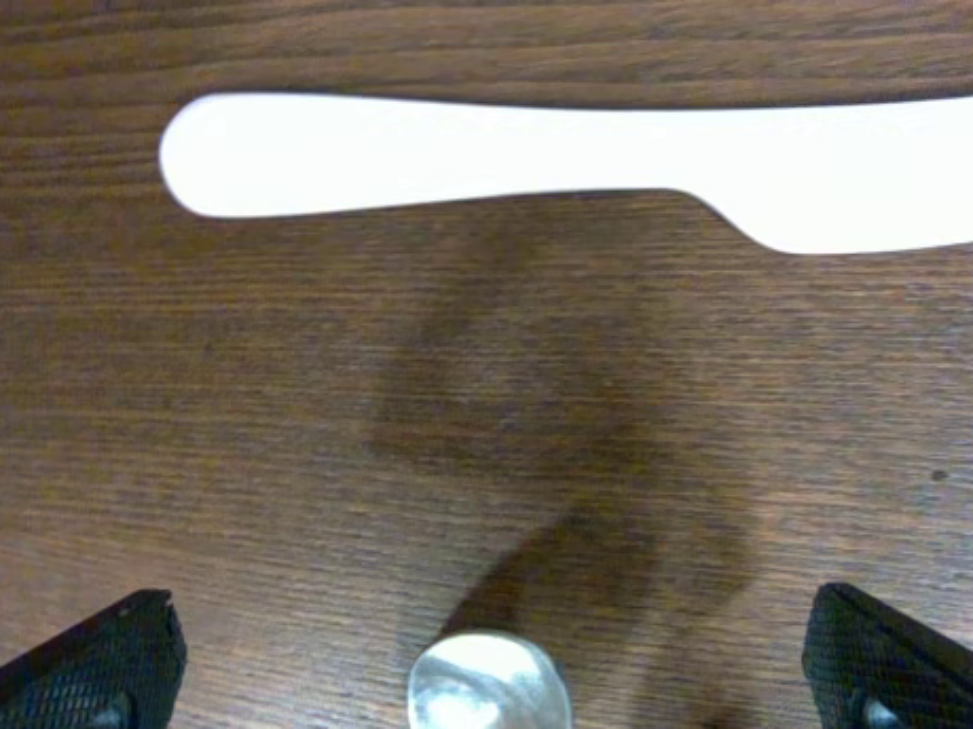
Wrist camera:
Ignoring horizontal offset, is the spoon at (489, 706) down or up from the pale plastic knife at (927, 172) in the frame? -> Down
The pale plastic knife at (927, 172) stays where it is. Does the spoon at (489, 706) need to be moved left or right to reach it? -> Right
